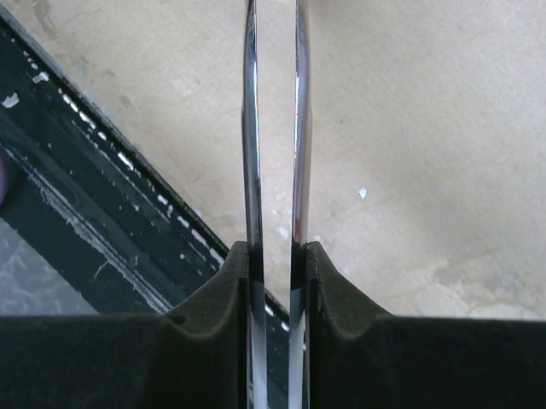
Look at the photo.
Between the surface at (162, 296) and the surface at (334, 203), the one that lies farther from the camera is the surface at (162, 296).
From the viewpoint of this photo, the surface at (496, 22) is 19.0 cm away.
From where the picture was taken, the surface at (55, 215) is about 26.9 cm away.
Along the camera's viewing axis, the surface at (302, 126) is 22.4 cm out.
From the camera's viewpoint, the farther of the surface at (50, 241) and the surface at (486, 250) is the surface at (50, 241).
The estimated distance from the surface at (55, 215) to the surface at (302, 126) is 18.9 cm.
